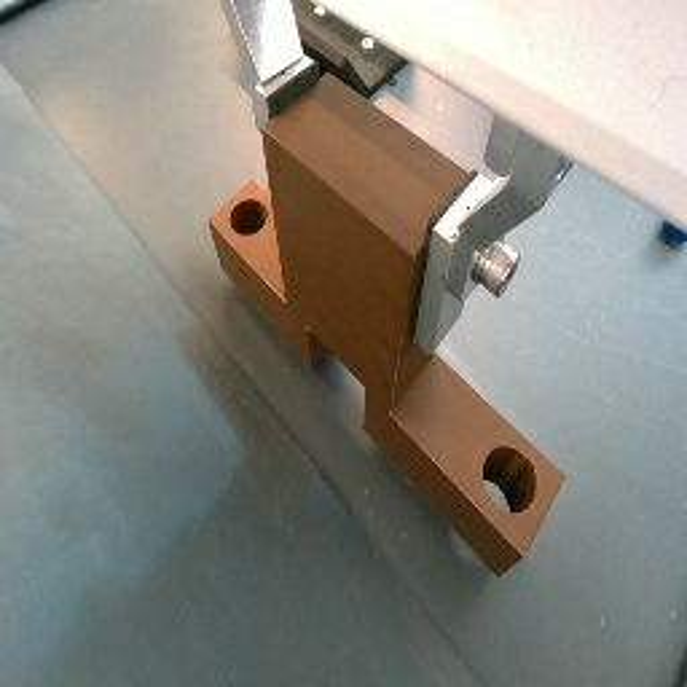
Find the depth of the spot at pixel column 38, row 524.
approx. 0.110 m
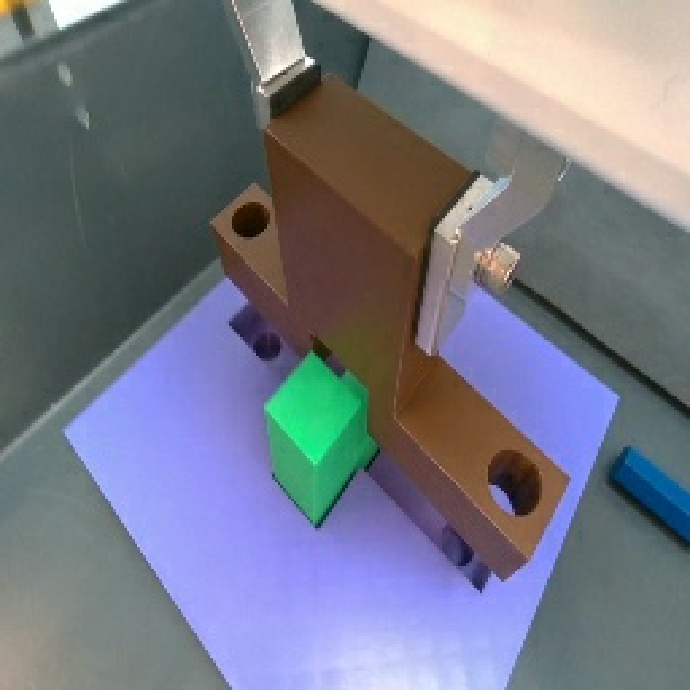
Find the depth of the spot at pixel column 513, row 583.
approx. 0.203 m
